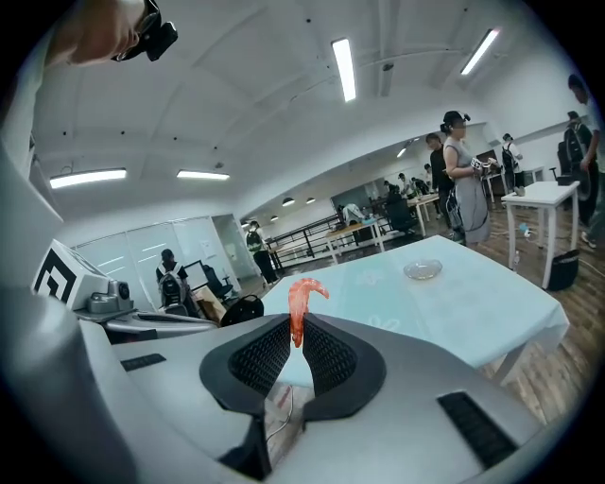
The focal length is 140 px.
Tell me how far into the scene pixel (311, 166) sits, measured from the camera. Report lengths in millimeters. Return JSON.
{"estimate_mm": 3249}
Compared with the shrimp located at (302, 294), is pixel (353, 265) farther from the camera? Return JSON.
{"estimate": true}
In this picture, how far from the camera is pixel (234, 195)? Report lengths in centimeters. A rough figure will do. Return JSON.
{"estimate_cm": 414}
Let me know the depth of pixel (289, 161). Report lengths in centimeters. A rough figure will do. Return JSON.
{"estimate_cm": 335}
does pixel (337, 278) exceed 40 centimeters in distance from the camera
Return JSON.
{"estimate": true}
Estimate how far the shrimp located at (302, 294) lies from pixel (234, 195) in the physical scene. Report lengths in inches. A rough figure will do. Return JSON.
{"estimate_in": 189}
